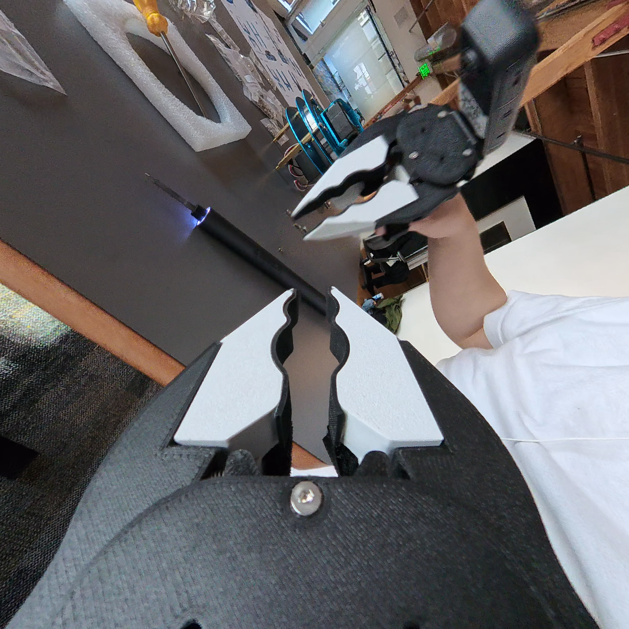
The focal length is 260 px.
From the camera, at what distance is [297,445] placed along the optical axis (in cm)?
18.1

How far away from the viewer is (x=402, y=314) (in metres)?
3.49

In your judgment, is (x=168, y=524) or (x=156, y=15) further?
(x=156, y=15)

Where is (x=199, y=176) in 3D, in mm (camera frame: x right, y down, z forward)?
(-95, -114, 218)

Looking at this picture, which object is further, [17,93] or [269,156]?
[269,156]

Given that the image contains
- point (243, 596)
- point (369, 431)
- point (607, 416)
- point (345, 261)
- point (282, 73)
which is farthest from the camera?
point (282, 73)

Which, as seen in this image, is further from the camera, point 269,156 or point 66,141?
point 269,156

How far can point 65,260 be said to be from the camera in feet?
0.39

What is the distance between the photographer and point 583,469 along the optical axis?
20.0 centimetres

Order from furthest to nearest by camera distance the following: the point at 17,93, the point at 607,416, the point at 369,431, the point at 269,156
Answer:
the point at 269,156, the point at 607,416, the point at 17,93, the point at 369,431

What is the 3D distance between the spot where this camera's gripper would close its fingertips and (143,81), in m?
0.21

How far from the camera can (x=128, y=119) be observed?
7.23 inches

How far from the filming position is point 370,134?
0.23m

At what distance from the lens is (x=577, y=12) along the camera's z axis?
2.37 m

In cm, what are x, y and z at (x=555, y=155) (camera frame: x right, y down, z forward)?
(386.4, -255.4, 423.7)

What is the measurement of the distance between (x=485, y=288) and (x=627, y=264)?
2870mm

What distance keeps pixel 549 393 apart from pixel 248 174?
369 millimetres

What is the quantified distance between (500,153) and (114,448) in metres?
6.07

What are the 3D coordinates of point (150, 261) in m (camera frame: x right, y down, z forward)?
(-0.094, -0.031, 0.152)

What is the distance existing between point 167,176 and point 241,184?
88 millimetres

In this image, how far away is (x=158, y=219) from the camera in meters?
0.17

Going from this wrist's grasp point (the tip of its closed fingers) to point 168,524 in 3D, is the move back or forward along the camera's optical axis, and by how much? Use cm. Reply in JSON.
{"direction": "back", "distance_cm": 10.6}

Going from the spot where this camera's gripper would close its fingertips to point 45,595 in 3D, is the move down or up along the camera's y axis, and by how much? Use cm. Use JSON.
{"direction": "down", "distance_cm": 5.9}

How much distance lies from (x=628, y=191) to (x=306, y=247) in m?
3.85

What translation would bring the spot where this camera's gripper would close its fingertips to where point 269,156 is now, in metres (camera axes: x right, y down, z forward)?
(-0.059, -0.195, 0.198)

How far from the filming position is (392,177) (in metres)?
0.25

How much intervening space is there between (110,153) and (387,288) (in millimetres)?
4241
